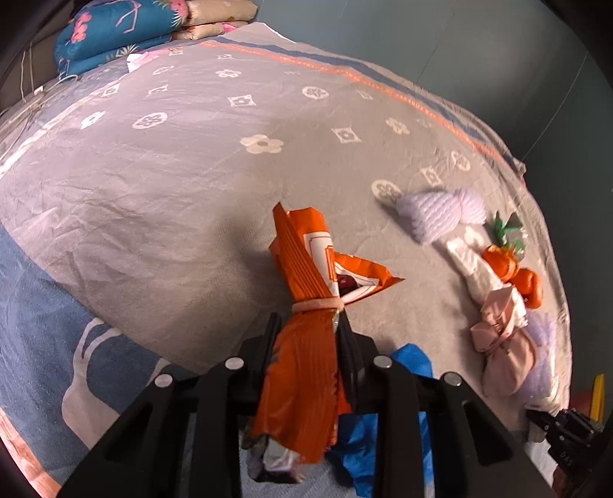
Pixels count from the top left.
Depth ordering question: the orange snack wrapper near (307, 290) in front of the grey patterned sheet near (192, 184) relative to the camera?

yep

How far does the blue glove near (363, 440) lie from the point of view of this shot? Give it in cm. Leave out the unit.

8.8

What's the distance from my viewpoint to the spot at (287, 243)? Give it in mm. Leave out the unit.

117

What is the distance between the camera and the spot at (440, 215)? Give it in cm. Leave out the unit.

19.8

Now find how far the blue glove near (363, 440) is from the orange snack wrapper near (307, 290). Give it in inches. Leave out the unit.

3.2

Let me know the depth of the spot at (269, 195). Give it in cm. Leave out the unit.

19.0

